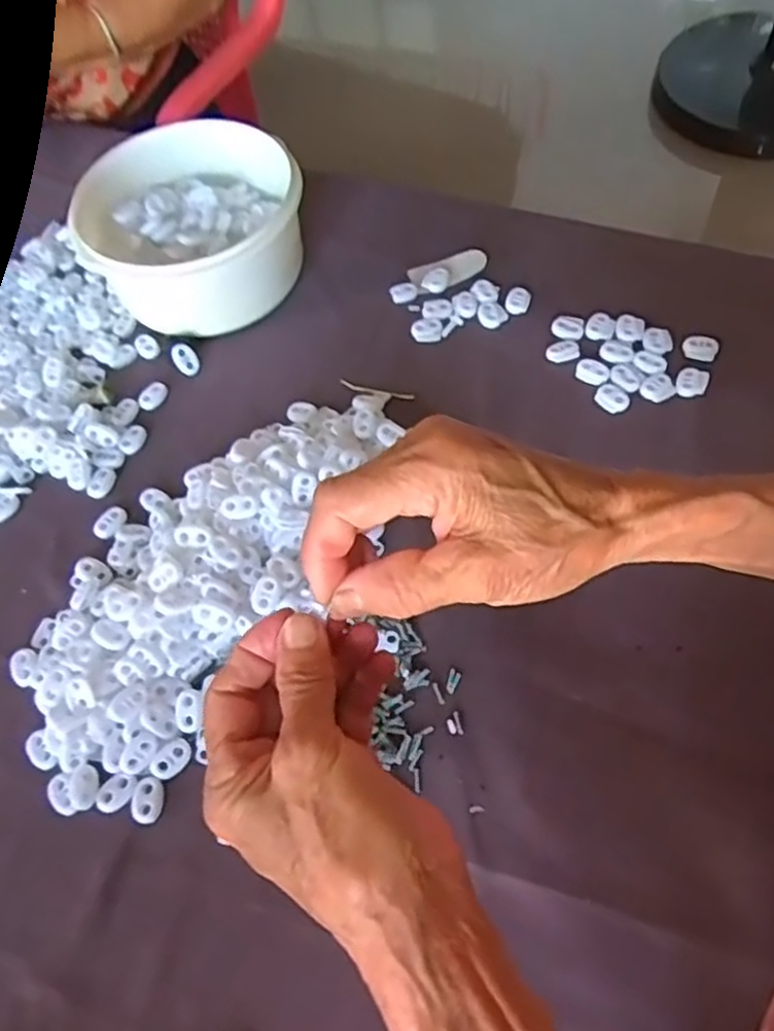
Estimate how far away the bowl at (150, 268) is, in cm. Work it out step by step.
Opposite edges: (67, 224), (300, 224)
True size ~ 17.2 cm
Size in the image = 300 - 67 = 233 px
Focal length ~ 720 px
Distance from the camera = focal length * true size / size in the image = 720 * 17.2 / 233 = 53.2 cm
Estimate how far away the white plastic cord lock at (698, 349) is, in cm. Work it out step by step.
Opposite edges: (681, 348), (719, 347)
True size ~ 2.7 cm
Size in the image = sqrt((719 - 681)**2 + (348 - 347)**2) = 38 px
Distance from the camera = focal length * true size / size in the image = 720 * 2.7 / 38 = 51.2 cm
